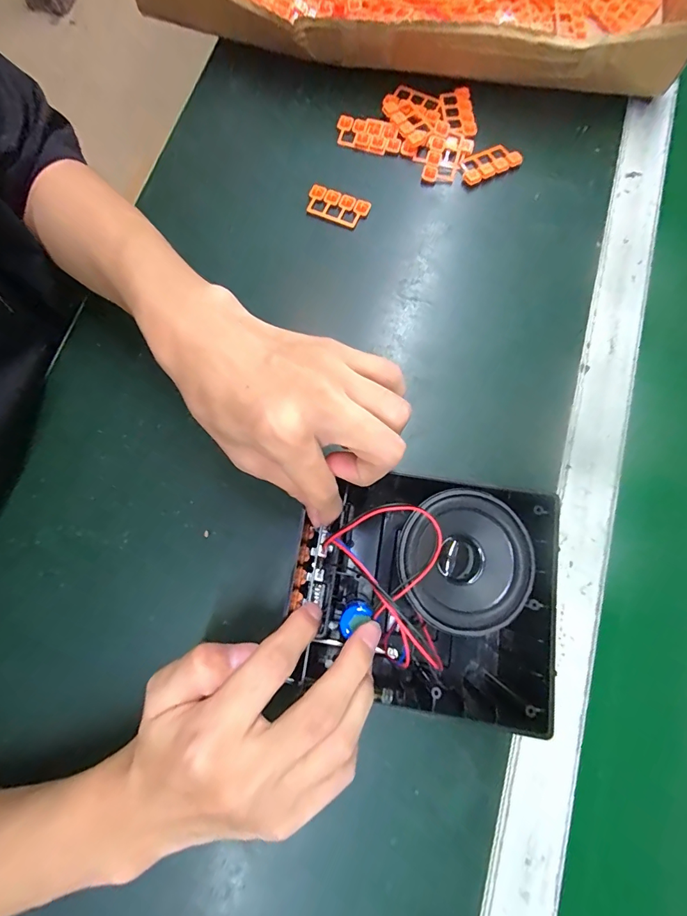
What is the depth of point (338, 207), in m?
0.355
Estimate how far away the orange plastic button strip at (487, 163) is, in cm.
36.6
